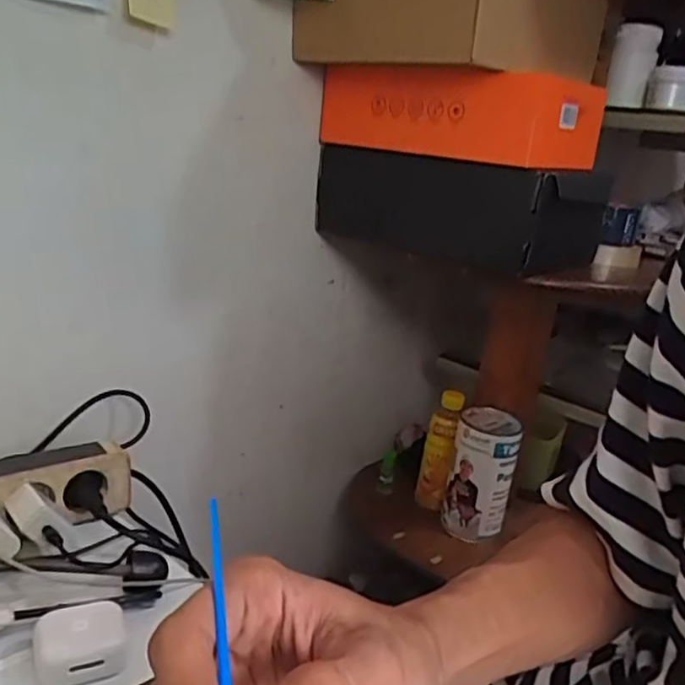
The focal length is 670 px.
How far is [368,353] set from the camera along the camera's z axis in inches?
41.60

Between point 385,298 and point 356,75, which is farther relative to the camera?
point 385,298

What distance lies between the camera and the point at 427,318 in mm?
1131

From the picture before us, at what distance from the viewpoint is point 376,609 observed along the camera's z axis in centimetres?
25.4

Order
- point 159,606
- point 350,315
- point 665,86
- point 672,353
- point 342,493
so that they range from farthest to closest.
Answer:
point 342,493 > point 350,315 > point 665,86 > point 159,606 > point 672,353

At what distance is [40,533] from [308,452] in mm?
555

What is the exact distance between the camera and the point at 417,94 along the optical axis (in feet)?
2.427

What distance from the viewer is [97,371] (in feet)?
2.345

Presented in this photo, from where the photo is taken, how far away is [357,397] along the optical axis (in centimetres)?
107.4

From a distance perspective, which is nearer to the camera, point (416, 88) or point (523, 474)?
point (416, 88)

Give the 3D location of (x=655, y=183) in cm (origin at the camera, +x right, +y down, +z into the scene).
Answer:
(77.4, -39.3, 166.3)

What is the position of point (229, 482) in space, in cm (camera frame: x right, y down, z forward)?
(-15.2, 18.9, 90.7)

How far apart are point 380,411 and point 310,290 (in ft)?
0.969

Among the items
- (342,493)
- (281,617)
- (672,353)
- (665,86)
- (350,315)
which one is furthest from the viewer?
(342,493)

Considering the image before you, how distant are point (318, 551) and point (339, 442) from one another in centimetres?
18.2

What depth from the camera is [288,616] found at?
23.8 cm

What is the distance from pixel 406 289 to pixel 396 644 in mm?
871

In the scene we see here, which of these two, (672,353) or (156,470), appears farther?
(156,470)

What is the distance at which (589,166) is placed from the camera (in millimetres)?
781

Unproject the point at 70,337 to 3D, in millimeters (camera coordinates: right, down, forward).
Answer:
(-281, -6, 691)

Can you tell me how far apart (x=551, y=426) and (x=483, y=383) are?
0.148m

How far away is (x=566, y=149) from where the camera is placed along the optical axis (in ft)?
2.368

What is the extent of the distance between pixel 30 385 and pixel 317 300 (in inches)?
15.91
